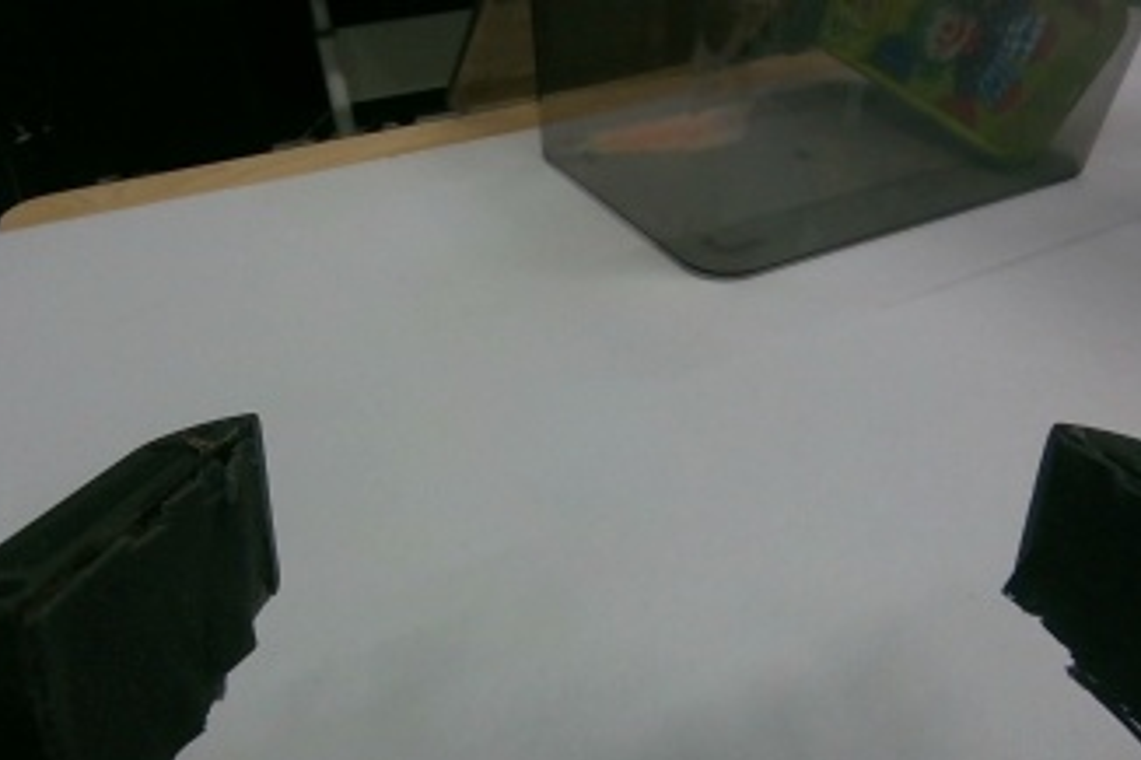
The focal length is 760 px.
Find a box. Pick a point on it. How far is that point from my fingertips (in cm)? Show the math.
Where the fingertips would meet: pixel (638, 471), depth ≈ 11.4 cm
Box: pixel (778, 127), depth ≈ 25.9 cm
Ahead = object depth − fingertip depth = 25.9 − 11.4 = 14.5 cm
Right of the fingertips ≈ 6.0 cm
Down from the fingertips ≈ -10.8 cm
Straight-line distance = √(ahead² + right² + down²) = √(14.5² + 6.0² + (-10.8)²) = 19.0 cm
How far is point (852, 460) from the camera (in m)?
0.219
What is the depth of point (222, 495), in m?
0.075
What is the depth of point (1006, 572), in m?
0.187
